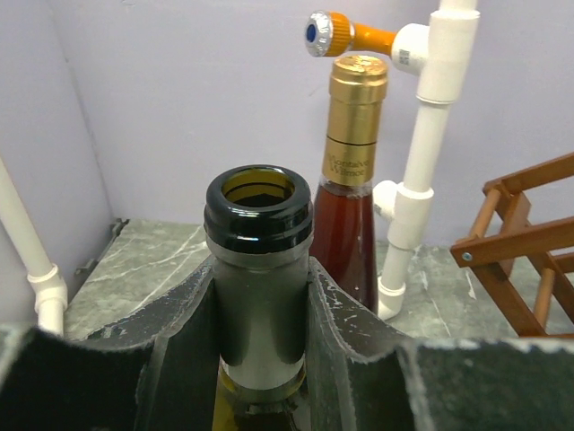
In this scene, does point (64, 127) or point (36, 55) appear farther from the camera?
point (64, 127)

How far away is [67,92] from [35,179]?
124 mm

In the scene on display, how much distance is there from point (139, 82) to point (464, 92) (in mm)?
398

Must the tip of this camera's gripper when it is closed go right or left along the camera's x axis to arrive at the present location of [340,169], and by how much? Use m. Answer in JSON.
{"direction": "right", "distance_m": 0.037}

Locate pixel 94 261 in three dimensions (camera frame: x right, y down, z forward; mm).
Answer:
(-280, 67, 557)

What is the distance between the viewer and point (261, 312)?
4.32 inches

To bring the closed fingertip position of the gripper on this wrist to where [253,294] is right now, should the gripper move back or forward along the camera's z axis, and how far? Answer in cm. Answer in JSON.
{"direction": "back", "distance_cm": 4.2}

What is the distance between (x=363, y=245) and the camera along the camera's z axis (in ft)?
0.80

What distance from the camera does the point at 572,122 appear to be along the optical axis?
0.45m

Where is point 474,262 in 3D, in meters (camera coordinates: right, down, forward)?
(0.158, 0.040, 0.324)

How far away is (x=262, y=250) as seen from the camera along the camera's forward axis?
10.0 centimetres

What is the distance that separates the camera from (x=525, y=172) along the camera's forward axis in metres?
0.38

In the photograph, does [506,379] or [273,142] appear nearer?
[506,379]

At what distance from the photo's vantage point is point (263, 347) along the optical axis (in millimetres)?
115

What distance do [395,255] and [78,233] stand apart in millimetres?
430

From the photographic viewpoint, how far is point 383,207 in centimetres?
39.4

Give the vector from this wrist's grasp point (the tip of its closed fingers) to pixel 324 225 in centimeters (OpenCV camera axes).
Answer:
(3.0, -1.2, 9.1)

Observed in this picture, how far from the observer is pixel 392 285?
43.0 centimetres

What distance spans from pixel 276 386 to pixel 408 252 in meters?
0.30

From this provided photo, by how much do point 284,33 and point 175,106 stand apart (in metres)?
0.17

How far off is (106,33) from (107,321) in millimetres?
347

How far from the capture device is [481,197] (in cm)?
52.2

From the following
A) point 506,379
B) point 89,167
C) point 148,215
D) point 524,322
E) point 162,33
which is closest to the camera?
point 506,379

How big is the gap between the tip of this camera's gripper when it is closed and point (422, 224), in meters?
0.27

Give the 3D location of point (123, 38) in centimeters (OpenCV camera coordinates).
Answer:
(-19.8, -21.5, 46.5)

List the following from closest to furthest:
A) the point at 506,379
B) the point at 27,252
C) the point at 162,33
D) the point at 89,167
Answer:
the point at 506,379, the point at 27,252, the point at 162,33, the point at 89,167

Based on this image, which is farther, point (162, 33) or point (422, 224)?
point (162, 33)
